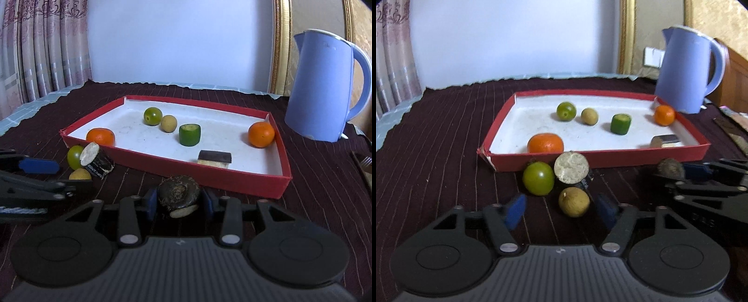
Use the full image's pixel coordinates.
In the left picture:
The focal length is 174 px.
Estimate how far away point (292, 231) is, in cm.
5.4
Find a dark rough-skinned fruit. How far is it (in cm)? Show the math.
Location: (178, 194)
Opposite edges: (174, 176), (185, 216)
Apparent size = sqrt((185 - 174)^2 + (216 - 176)^2) = 41 px
Real size: about 3.2 cm
Distance = focal length * real size / apparent size = 174 * 3.2 / 41 = 13.6 cm
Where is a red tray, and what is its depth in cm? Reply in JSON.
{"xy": [232, 183], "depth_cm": 16.9}
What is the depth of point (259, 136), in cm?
23.4
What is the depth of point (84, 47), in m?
0.99
